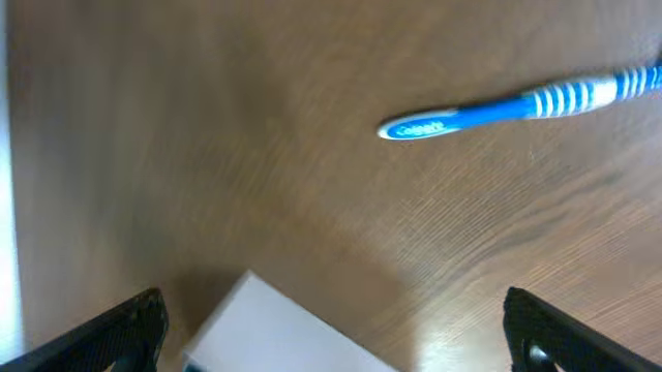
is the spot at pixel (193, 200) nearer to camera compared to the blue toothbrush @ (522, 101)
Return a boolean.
False
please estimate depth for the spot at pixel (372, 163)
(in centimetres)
Roughly 22.7cm.
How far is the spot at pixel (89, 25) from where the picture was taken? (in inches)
Depth: 9.7in.
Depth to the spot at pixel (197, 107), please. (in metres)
About 0.250m.
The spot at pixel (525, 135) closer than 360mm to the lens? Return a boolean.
True
